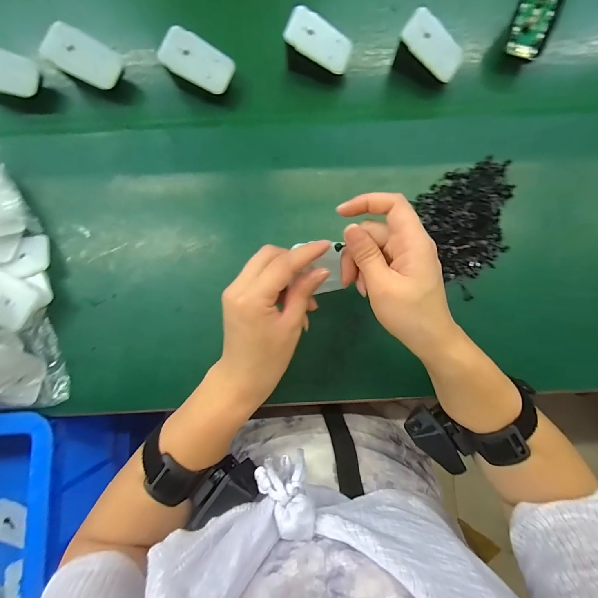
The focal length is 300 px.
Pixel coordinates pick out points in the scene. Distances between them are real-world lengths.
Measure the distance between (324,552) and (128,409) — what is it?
221mm

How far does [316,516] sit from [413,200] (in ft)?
0.997

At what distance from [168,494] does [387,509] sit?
0.560 ft

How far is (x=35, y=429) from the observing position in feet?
0.931

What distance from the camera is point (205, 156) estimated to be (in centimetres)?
34.4

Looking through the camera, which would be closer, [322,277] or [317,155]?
[322,277]

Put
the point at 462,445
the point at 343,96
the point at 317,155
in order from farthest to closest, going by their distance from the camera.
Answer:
the point at 317,155 → the point at 343,96 → the point at 462,445

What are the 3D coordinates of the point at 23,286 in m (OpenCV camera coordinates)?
(-0.262, -0.011, 0.286)

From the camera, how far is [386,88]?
355mm

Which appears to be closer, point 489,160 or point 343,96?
point 489,160

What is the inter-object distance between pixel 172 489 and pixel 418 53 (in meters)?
0.461

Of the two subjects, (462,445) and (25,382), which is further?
(25,382)

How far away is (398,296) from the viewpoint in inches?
8.27

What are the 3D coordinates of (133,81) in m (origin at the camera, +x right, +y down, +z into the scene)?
(-0.184, -0.241, 0.335)

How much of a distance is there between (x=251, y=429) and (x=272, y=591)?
18.5cm

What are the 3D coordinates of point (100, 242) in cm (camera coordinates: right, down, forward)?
(-20.7, -5.9, 31.4)

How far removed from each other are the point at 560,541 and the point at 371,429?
0.569 feet

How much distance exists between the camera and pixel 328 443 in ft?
1.029

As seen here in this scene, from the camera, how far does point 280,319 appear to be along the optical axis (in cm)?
22.2

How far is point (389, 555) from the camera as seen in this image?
180mm

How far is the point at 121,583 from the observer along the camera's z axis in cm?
20.6

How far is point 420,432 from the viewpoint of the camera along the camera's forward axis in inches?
10.34

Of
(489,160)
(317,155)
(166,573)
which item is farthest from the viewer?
(317,155)
